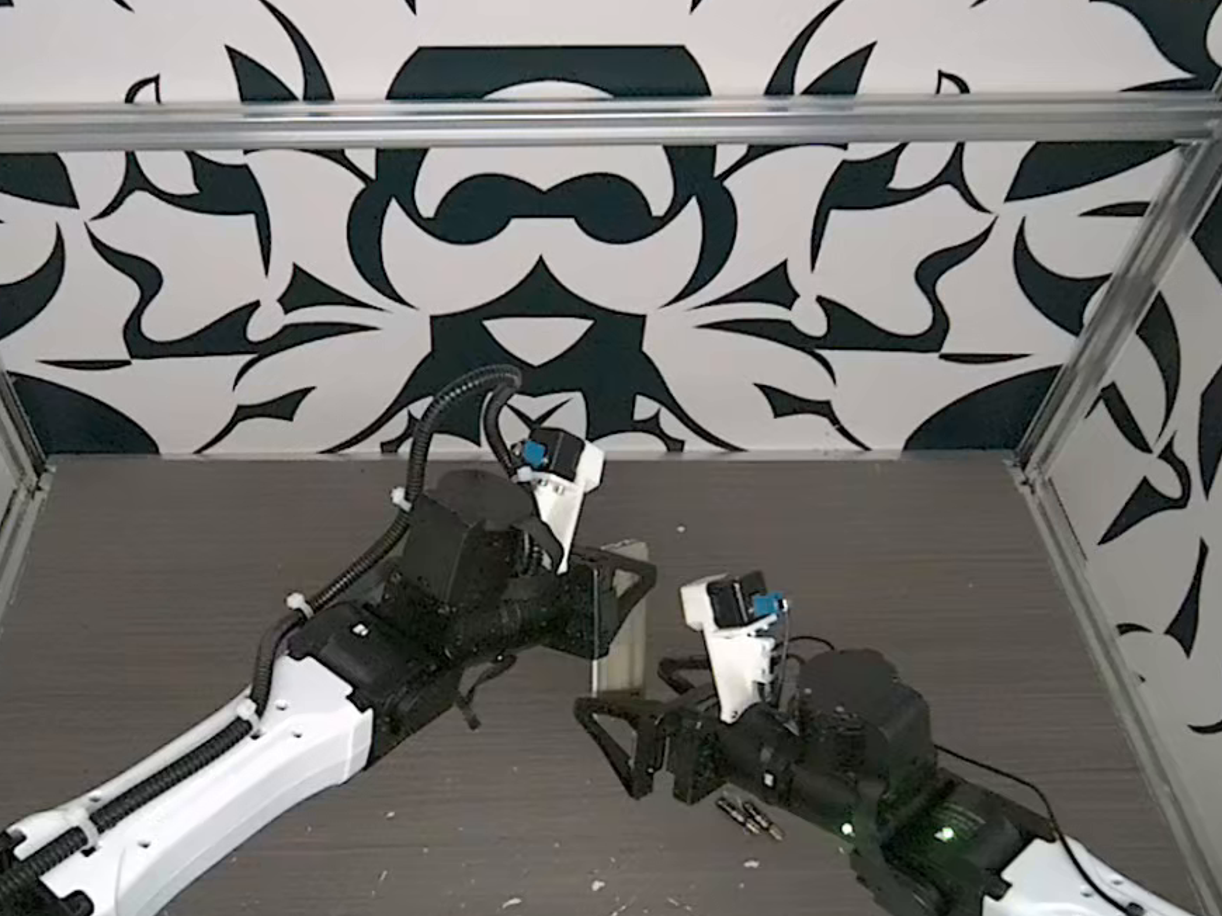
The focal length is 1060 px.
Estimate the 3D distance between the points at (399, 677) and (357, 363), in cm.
66.8
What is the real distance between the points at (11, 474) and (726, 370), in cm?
83.2
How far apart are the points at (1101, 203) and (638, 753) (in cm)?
77.6
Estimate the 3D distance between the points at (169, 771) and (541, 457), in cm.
31.2
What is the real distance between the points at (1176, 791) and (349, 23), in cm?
103.8
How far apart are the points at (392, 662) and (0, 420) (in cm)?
80.7
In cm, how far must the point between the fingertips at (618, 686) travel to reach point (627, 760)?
7.5
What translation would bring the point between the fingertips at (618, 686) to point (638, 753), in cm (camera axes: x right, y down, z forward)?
0.1, 3.3, -9.3
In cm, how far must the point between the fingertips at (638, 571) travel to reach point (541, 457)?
13.9
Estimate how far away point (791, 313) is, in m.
1.132
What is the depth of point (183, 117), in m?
0.953
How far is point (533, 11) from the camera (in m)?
0.889
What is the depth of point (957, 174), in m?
1.014
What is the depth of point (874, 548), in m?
1.228
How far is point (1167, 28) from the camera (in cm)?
90.4
